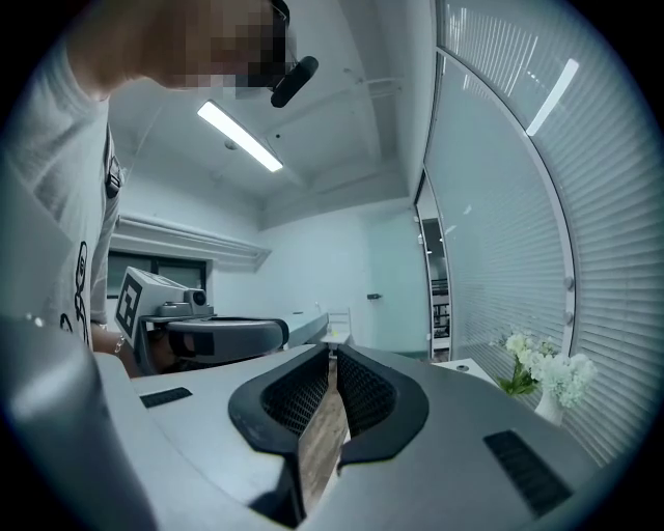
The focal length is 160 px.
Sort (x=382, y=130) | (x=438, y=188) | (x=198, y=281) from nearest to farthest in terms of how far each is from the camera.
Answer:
(x=438, y=188)
(x=382, y=130)
(x=198, y=281)

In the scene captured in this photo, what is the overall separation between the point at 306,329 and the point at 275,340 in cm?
194.5

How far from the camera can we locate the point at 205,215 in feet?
7.098

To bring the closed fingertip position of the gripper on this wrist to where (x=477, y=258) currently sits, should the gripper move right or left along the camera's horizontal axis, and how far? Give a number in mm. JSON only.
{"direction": "right", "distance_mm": 862}

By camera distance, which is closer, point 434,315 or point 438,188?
point 438,188

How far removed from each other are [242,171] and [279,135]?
1.001 metres

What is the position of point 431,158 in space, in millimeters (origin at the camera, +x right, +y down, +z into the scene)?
(884, -984, 1112)

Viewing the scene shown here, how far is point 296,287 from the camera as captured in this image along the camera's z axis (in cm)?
281.4

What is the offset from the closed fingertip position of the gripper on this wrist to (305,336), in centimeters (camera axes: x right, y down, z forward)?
(-32.5, 80.2, 175.7)

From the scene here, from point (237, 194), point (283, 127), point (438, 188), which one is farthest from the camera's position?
point (237, 194)

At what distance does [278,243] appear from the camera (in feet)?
9.980

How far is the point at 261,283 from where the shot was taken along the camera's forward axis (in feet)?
10.161

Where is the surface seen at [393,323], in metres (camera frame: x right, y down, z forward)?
(0.924, 0.831, 2.223)

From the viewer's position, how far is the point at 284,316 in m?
2.561

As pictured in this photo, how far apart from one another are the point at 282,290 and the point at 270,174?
7.341 feet

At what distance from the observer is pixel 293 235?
2934 millimetres

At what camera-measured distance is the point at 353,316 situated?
243.4 cm

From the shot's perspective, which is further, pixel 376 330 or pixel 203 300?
pixel 376 330

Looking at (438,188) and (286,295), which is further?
(286,295)

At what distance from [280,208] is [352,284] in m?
2.158

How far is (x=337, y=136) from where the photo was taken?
6.818 feet

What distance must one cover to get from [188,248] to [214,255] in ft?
1.572

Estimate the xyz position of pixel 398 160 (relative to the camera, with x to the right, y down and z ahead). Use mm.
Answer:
(1178, -1907, 2361)

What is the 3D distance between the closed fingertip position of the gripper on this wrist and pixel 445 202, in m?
1.461

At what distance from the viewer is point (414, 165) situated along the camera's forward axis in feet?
5.177

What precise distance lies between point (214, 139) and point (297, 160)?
1398mm

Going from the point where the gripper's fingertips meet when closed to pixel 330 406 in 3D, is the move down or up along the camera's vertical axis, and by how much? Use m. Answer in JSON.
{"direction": "down", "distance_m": 1.409}
